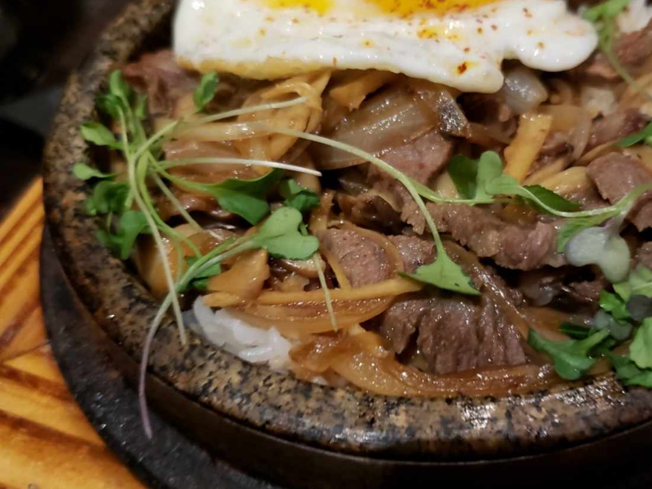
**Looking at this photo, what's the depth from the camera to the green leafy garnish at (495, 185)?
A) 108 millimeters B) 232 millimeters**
B)

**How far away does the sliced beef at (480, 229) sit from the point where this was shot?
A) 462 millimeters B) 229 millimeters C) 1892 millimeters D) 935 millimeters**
B)

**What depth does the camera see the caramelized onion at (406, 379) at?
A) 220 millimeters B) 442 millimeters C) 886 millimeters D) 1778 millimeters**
A)

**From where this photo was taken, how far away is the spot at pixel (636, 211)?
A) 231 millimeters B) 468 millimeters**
A)

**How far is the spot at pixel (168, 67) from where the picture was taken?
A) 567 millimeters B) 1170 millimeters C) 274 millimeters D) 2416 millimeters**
C)

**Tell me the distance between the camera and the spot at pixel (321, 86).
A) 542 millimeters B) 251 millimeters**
B)

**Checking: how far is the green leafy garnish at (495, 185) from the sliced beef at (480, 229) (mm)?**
11 millimeters

